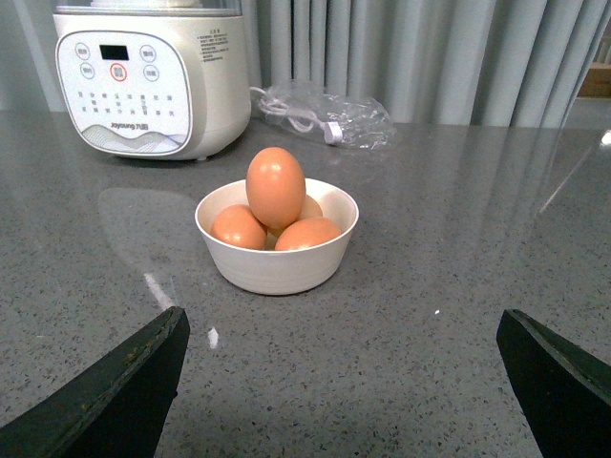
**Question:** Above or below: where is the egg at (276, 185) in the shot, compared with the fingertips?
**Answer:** above

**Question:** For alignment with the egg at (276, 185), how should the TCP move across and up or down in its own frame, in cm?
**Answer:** left by 2.9, then down by 3.1

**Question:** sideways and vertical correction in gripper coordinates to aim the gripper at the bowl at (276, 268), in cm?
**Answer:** left by 2.7, then down by 7.1

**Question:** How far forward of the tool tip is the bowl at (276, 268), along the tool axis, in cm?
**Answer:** 12.2

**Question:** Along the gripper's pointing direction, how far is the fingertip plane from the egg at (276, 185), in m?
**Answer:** 0.164

